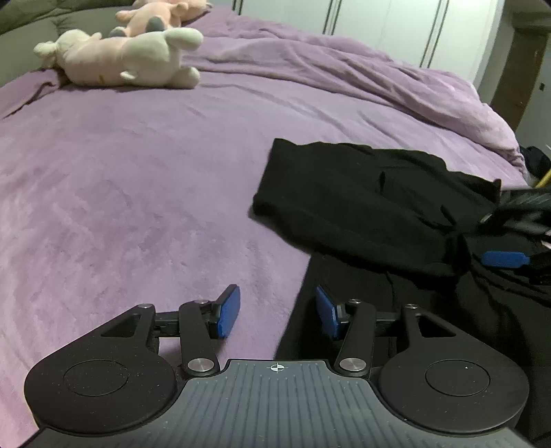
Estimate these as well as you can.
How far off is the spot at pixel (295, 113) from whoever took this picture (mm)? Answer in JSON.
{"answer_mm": 447}
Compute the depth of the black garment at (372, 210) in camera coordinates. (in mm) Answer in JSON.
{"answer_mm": 231}
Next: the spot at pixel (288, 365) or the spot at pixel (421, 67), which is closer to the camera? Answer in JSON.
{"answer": "spot at pixel (288, 365)"}
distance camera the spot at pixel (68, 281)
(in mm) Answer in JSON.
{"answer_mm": 143}
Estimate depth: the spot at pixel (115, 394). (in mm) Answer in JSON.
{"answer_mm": 43}
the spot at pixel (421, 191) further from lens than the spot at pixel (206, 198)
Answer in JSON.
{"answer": true}
